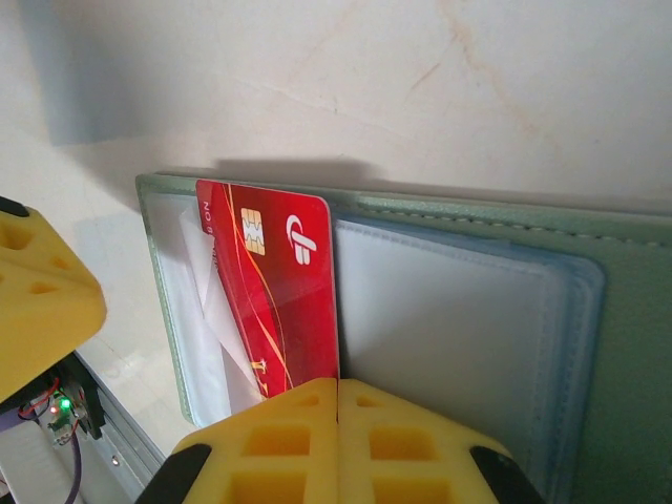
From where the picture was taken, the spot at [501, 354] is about 3 in away.
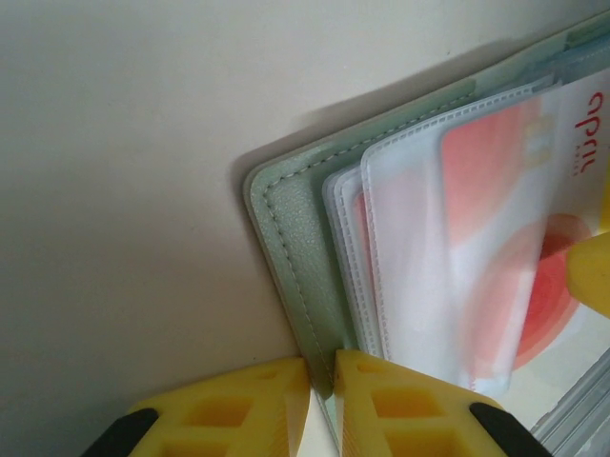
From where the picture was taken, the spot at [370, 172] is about 3 in away.
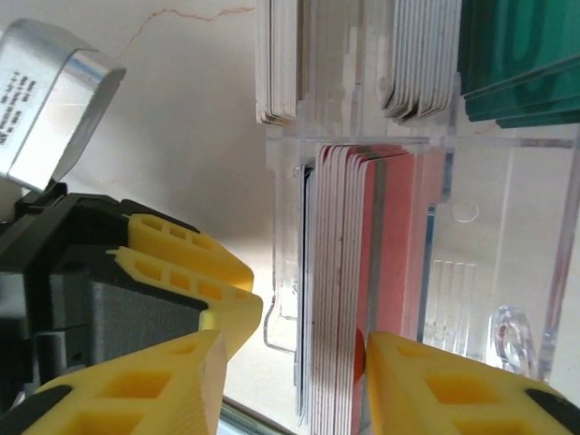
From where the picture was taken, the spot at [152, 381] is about 3 in away.
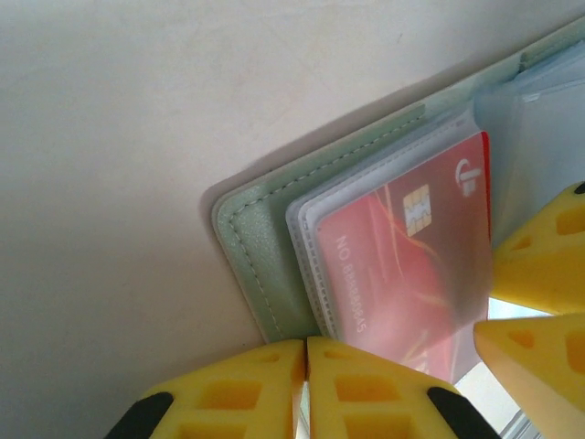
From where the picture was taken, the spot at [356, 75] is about 3 in away.
